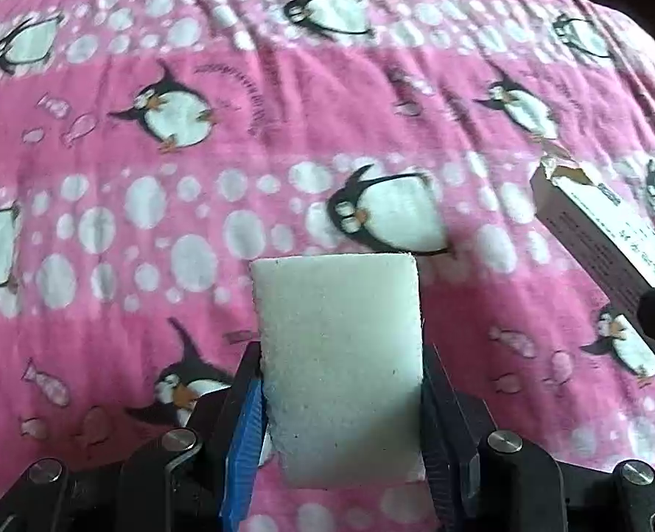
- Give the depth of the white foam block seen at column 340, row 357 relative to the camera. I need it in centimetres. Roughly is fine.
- approx. 10 centimetres
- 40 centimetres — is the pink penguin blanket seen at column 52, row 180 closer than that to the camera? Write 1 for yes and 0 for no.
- 1
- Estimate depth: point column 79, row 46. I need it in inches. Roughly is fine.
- approx. 8 inches
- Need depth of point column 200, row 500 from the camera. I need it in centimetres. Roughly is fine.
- approx. 7 centimetres
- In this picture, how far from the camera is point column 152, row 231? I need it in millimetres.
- approx. 180 millimetres
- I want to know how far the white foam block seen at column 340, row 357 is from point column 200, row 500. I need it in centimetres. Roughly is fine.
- approx. 5 centimetres
